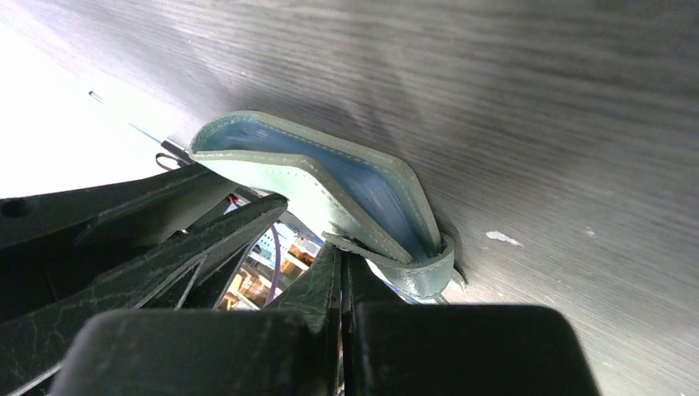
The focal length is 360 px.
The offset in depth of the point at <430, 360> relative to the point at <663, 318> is -4cm.
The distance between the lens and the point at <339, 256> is 11cm.
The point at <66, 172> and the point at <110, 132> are 10cm apart.
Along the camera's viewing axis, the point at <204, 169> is 14cm out.
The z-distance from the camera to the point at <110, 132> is 64cm.
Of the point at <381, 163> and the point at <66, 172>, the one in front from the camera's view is the point at <381, 163>.
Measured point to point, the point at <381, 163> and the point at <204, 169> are 9cm apart.
